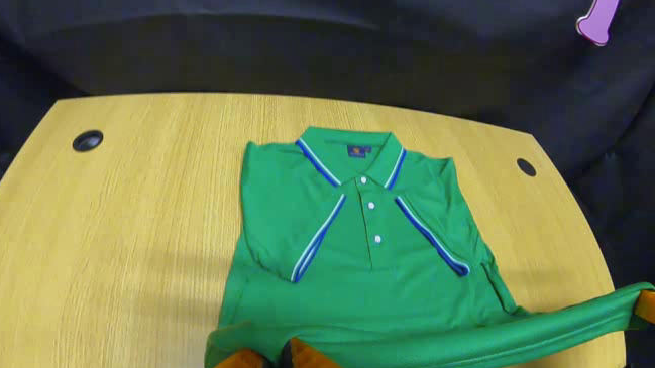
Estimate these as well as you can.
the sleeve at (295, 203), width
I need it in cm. 12.4 cm
